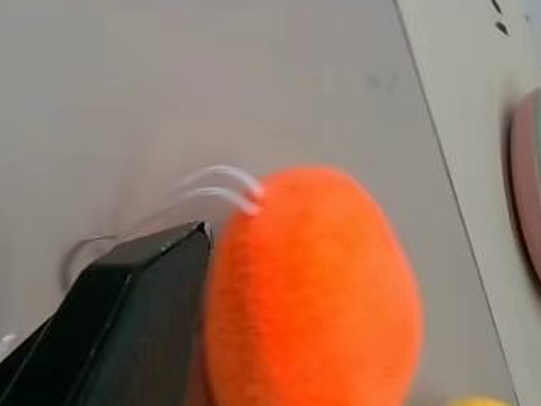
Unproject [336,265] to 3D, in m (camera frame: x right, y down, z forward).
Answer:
(0.017, 0.016, 0.168)

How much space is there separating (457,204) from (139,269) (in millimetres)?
326

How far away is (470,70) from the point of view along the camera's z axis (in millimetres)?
455

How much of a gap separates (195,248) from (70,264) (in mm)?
71

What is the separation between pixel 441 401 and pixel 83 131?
0.682 ft

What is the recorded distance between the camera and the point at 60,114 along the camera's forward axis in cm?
16.6

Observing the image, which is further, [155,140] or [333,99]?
[333,99]

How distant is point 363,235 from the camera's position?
17.7 centimetres

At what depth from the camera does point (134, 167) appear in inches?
7.14

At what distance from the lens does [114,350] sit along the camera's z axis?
7.0cm

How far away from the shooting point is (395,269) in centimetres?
18.7

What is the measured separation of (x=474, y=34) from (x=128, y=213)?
0.382 m

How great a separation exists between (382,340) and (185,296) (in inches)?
3.83

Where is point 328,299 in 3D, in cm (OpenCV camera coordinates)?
(1.4, 2.4, 16.5)

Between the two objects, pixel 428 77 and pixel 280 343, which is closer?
pixel 280 343

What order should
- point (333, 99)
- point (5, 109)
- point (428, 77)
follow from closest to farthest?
point (5, 109)
point (333, 99)
point (428, 77)

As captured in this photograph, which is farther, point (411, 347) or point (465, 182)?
point (465, 182)

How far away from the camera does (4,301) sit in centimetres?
14.4

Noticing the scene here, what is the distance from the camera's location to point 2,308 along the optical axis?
14.4cm

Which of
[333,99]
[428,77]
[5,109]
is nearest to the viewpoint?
[5,109]

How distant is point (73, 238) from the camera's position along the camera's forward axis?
6.36 inches

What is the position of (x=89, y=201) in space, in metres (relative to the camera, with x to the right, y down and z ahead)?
(-0.042, 0.000, 0.167)

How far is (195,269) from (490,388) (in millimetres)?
305
